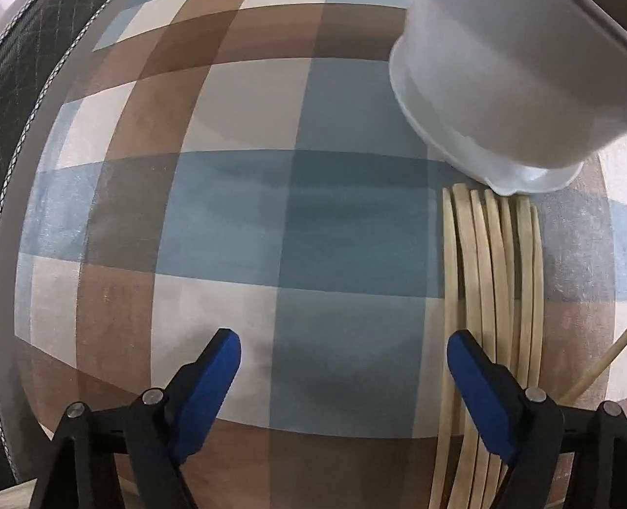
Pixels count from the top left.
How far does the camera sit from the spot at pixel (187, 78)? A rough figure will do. 15 centimeters
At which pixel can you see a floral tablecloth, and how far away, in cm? Can't see any floral tablecloth
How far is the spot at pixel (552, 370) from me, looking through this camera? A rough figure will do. 11 centimeters
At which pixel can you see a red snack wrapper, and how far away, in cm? No red snack wrapper visible
